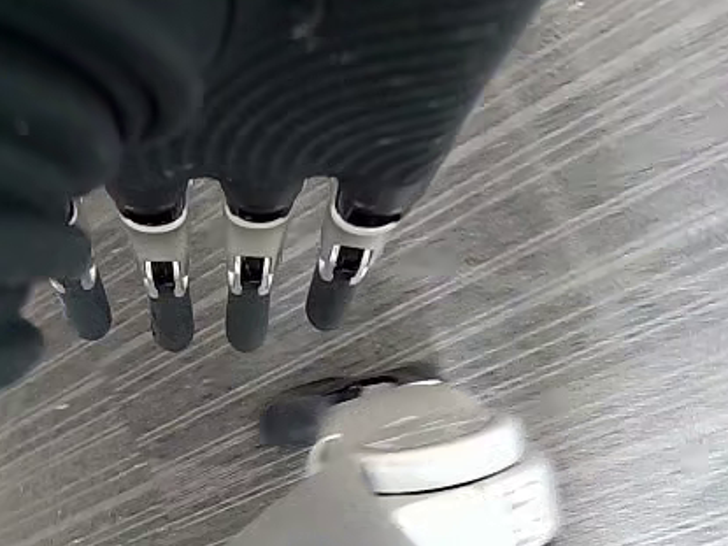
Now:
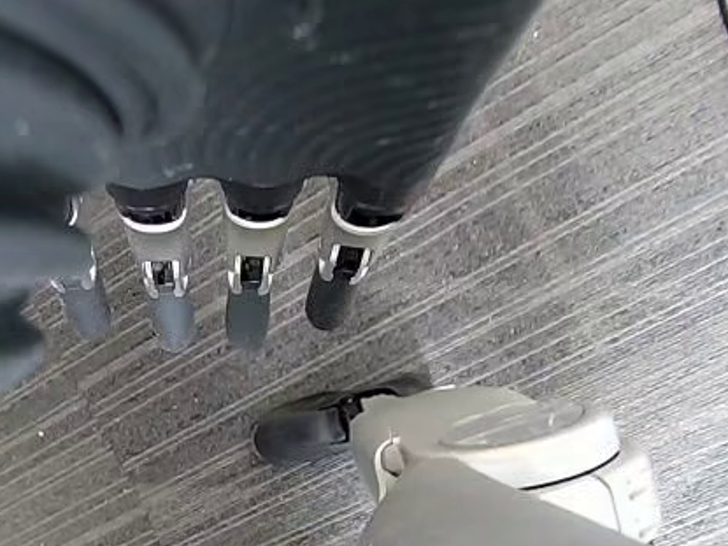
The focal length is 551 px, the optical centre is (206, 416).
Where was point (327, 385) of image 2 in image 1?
[335, 370]
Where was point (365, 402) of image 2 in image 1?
[365, 390]
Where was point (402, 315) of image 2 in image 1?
[415, 301]
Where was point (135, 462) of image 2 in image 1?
[149, 438]
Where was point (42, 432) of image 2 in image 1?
[66, 404]
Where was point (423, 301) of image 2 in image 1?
[438, 287]
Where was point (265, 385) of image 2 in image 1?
[276, 368]
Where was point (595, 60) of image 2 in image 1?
[635, 35]
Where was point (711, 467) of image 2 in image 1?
[724, 472]
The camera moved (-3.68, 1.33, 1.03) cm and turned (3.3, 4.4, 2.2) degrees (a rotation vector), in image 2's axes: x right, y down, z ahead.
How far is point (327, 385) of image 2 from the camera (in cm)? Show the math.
Match in image 1: (335, 370)
Lens distortion: small
With the camera's turn undone = (335, 370) rotated by (-3.3, -4.4, -2.2) degrees = (290, 398)
Parallax in x = 290 − 327 = -37 px
Pixels from centre = 290 − 206 = 84 px
Depth = (focal length × move right − pixels from centre × move ahead) / parallax = (551 × (-3.68) − 84 × 1.03) / (-37) = (-2027.68 − 86.52) / (-37) = -2114.2 / (-37) = 57.1 cm
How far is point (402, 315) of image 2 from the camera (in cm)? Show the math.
Match in image 1: (415, 301)
Lens distortion: small
With the camera's turn undone = (415, 301) rotated by (-3.3, -4.4, -2.2) degrees = (362, 329)
Parallax in x = 362 − 402 = -40 px
Pixels from centre = 362 − 206 = 156 px
Depth = (focal length × move right − pixels from centre × move ahead) / parallax = (551 × (-3.68) − 156 × 1.03) / (-40) = (-2027.68 − 160.68) / (-40) = -2188.36 / (-40) = 54.7 cm
